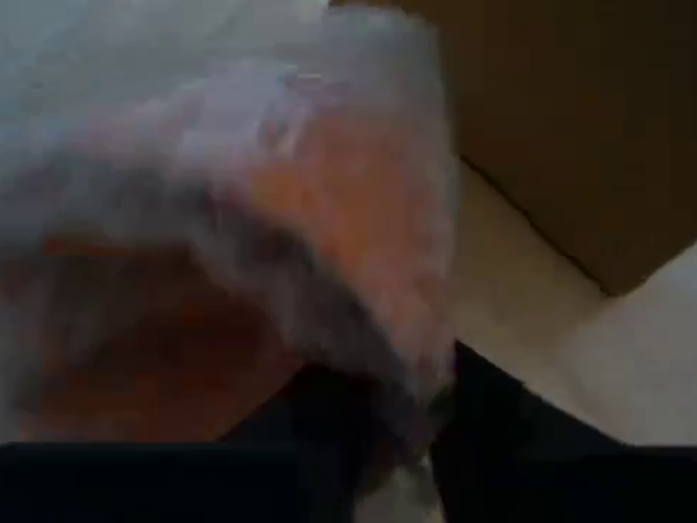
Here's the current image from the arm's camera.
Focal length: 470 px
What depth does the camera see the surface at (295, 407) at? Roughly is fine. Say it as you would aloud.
Seven centimetres
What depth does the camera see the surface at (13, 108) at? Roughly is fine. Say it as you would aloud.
Nineteen centimetres
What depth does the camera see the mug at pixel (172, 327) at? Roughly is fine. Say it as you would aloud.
Fourteen centimetres
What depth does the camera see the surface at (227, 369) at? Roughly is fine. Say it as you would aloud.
Fourteen centimetres
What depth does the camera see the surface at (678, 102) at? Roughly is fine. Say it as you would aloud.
Nineteen centimetres
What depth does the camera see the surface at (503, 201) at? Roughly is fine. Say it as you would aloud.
Twenty-six centimetres
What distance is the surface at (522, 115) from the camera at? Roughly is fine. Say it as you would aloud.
Twenty-four centimetres
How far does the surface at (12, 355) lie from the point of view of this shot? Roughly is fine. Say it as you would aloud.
Thirteen centimetres
